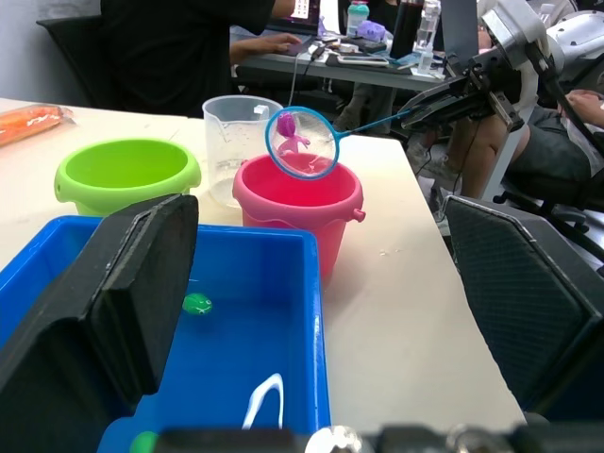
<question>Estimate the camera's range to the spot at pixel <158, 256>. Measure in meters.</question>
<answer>Depth: 0.068 meters.</answer>
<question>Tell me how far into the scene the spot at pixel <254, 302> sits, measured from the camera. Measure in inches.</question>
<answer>Estimated at 12.4 inches.</answer>
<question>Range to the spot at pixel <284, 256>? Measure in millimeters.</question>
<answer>Roughly 299 millimeters.</answer>
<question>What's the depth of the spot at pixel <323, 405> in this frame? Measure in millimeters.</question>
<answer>Looks like 179 millimeters.</answer>
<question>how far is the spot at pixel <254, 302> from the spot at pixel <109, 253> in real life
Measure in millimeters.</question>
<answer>Roughly 259 millimeters in a straight line.</answer>
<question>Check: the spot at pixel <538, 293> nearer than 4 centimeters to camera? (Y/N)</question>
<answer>N</answer>
